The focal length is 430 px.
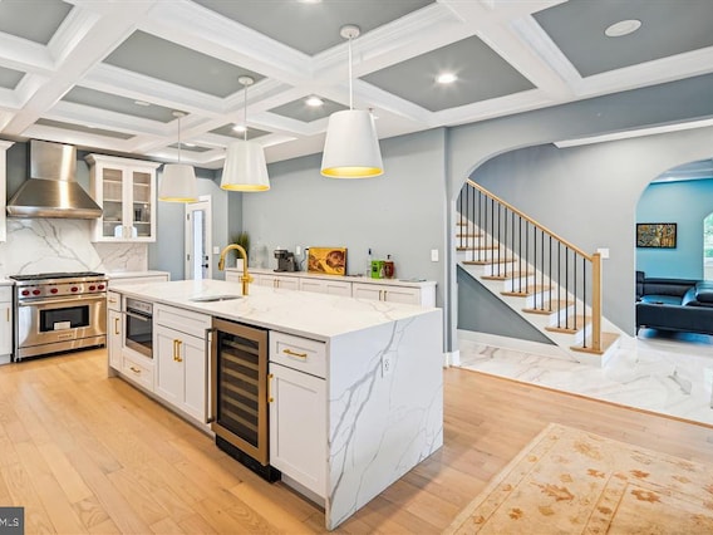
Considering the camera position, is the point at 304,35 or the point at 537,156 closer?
the point at 304,35

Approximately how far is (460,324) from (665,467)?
3407mm

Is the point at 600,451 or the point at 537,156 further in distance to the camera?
the point at 537,156

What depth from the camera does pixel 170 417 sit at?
10.6 ft

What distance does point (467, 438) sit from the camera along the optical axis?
2986 mm

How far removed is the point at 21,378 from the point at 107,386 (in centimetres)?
101

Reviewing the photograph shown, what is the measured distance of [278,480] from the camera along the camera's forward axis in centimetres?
240

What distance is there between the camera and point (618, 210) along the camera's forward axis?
575cm

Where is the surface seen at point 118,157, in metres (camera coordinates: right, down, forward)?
(-3.33, -1.54, 5.87)

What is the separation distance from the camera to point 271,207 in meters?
6.78

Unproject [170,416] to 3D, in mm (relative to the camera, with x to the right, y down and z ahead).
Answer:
(-1446, 1152, 3265)

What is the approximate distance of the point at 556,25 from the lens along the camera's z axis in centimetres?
278

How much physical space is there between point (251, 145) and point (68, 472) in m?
2.39

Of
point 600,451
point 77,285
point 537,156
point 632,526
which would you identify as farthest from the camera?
point 537,156

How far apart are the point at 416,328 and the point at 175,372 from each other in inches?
70.6

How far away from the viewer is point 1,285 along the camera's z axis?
4540mm

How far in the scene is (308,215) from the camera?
622 centimetres

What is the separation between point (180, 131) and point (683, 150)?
19.6ft

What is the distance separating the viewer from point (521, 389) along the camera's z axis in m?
4.00

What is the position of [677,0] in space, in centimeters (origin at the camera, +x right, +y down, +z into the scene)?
(182, -152, 251)

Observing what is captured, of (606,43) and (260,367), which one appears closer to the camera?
(260,367)

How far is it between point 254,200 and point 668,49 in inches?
219

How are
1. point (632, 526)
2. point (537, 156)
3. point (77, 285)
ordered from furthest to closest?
point (537, 156) → point (77, 285) → point (632, 526)
